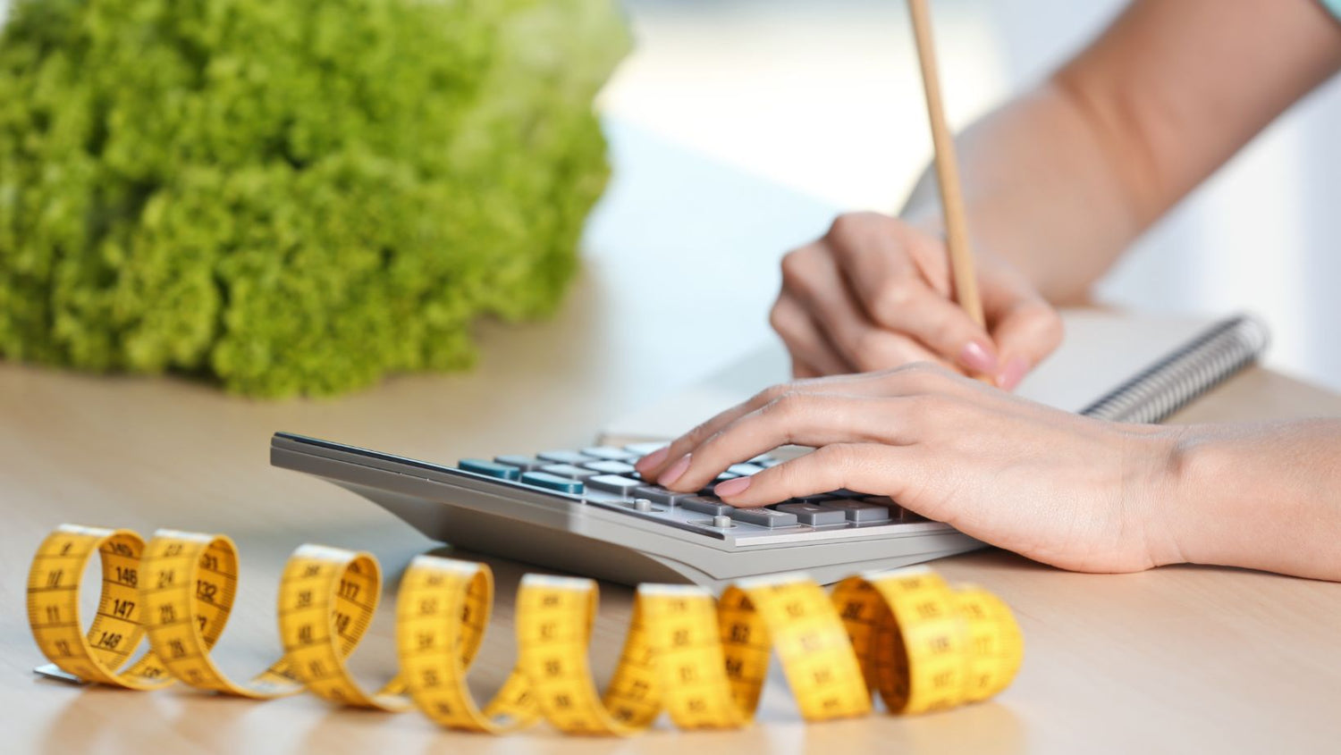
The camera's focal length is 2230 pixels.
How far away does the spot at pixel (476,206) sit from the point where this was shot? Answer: 79.3 cm.
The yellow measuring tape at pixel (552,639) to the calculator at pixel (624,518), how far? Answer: 5.4 cm.
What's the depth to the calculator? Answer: 54.9 cm.
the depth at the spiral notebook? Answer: 75.4 cm.
